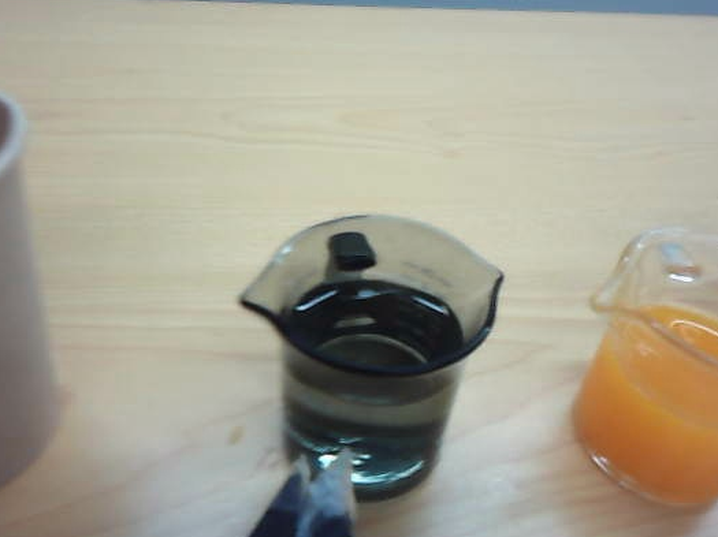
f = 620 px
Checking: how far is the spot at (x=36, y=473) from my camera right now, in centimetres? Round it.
18 cm, roughly.

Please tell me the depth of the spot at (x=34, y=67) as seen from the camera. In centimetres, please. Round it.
It's about 38 cm away.

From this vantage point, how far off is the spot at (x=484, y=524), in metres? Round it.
I'd estimate 0.17 m.

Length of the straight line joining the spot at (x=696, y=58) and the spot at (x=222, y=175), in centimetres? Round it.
They're about 39 cm apart.

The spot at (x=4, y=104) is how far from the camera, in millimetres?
Close to 146 mm.

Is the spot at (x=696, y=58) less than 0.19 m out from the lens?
No.

